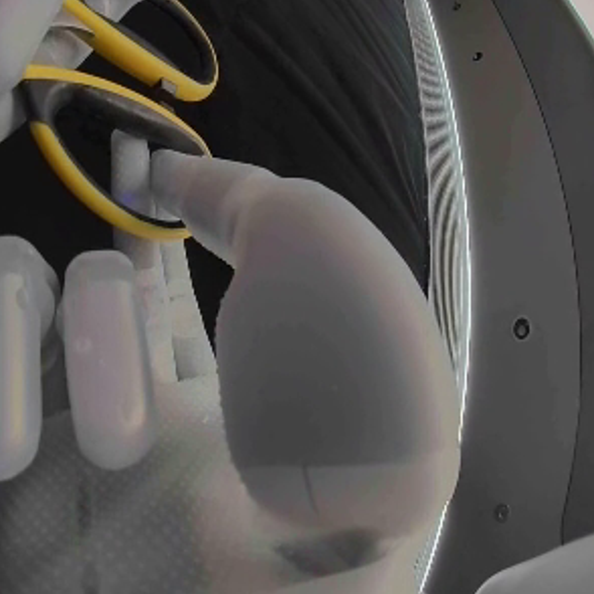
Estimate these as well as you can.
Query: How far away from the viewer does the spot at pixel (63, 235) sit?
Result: 0.32 metres
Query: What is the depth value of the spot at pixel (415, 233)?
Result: 1.32 metres
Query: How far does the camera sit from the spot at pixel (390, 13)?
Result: 1.48 metres
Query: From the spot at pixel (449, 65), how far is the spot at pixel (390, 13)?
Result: 0.50 metres
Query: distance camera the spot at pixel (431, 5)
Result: 1.60 metres
